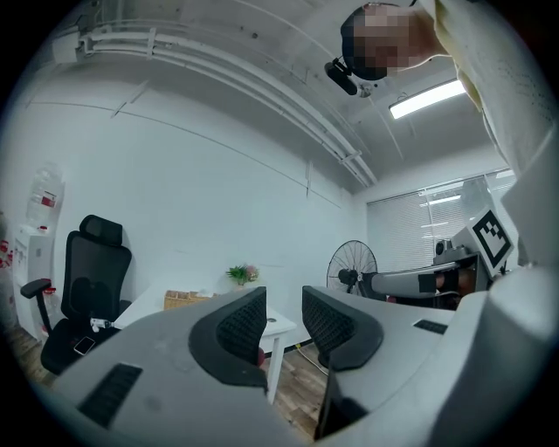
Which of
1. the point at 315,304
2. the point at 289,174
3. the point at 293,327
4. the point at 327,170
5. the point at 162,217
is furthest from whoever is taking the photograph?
the point at 327,170

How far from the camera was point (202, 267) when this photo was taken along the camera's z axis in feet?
3.06

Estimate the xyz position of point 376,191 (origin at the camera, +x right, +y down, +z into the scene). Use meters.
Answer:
(1.842, -0.618, 2.219)

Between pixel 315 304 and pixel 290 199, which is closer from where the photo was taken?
pixel 315 304

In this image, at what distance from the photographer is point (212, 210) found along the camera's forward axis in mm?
1049

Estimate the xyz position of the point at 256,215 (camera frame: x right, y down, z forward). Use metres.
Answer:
(-0.249, -0.080, 1.286)

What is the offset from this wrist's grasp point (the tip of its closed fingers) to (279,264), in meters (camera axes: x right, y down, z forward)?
(-0.025, 0.390, 1.248)

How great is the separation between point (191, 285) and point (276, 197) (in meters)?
1.17

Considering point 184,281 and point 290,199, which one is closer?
point 184,281

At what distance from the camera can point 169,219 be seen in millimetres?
834

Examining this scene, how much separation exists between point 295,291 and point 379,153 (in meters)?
3.12

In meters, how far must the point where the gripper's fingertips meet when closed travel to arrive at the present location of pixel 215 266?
1.09

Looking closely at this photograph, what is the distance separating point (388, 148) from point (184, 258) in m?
3.73

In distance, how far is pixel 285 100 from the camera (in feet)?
3.78

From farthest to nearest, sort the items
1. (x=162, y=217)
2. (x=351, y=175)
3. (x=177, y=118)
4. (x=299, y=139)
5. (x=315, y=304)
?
1. (x=351, y=175)
2. (x=299, y=139)
3. (x=177, y=118)
4. (x=162, y=217)
5. (x=315, y=304)

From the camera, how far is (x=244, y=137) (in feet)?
4.33

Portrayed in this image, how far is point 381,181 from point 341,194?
2.904 ft

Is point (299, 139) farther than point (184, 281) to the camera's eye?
Yes

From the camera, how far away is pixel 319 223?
182.5cm

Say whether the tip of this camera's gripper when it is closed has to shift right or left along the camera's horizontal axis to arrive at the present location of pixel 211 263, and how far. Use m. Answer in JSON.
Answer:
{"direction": "left", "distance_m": 0.579}

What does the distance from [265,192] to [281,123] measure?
125.3cm

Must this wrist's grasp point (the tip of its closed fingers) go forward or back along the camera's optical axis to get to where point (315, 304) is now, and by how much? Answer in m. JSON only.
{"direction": "back", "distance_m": 0.023}

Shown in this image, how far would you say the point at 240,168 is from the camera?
49.12 inches

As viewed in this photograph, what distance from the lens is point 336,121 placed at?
1.91 meters

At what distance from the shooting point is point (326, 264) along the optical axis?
1797 mm

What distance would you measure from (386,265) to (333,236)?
1.08 metres

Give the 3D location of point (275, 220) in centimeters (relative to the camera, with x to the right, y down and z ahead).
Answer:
(-6.4, -3.0, 140.9)
